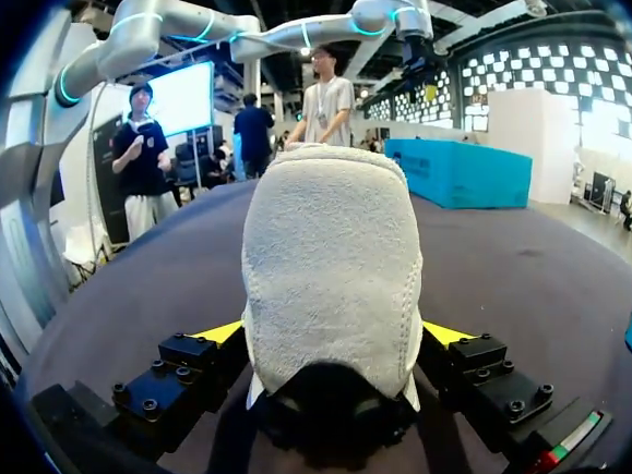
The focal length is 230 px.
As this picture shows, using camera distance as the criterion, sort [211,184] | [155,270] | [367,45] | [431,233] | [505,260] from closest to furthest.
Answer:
[505,260] → [155,270] → [431,233] → [211,184] → [367,45]

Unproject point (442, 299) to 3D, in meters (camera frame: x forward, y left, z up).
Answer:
(0.173, -0.109, -0.054)

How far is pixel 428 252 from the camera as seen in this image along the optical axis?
0.829ft

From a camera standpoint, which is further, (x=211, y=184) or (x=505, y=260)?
(x=211, y=184)

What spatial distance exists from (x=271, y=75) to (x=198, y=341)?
7.18 m

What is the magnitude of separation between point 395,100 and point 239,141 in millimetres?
5517

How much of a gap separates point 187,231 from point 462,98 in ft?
22.07

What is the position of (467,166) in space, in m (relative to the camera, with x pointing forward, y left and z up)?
(0.368, -0.298, 0.144)

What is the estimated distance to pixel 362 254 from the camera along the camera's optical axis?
0.06 meters

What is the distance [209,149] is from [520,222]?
169.47 inches

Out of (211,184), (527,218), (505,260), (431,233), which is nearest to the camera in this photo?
(505,260)

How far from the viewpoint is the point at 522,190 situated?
39.8 cm

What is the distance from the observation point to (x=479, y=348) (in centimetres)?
5.7

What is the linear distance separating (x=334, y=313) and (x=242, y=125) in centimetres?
297.8

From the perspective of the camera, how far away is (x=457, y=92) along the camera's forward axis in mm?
4323

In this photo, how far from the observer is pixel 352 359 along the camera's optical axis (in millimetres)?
52

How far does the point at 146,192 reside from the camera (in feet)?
4.18

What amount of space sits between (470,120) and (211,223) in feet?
20.95

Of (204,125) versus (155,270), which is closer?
(155,270)

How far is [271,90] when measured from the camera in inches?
236.66

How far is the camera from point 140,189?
3.996ft

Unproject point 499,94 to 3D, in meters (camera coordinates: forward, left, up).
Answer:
(3.183, -4.067, 3.334)

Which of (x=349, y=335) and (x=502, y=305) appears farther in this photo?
(x=502, y=305)
